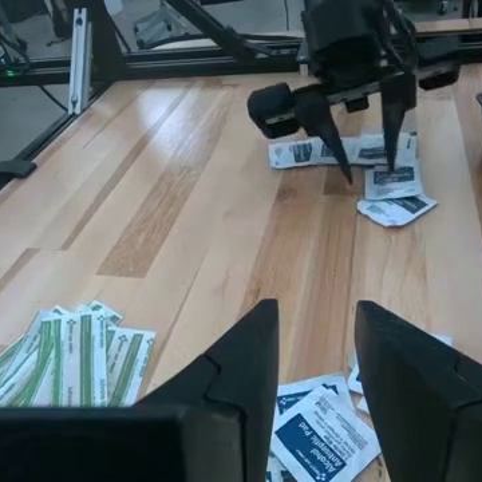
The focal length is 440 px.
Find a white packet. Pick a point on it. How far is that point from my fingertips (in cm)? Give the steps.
Where the fingertips would meet: pixel (318, 315), depth ≈ 10.9 cm
White packet: pixel (390, 213), depth ≈ 36.7 cm
Ahead = object depth − fingertip depth = 36.7 − 10.9 = 25.8 cm
Right of the fingertips ≈ 8.6 cm
Down from the fingertips ≈ -4.2 cm
Straight-line distance = √(ahead² + right² + down²) = √(25.8² + 8.6² + (-4.2)²) = 27.5 cm
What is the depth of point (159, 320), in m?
0.316
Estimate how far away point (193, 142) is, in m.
0.507
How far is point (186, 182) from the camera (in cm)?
44.6
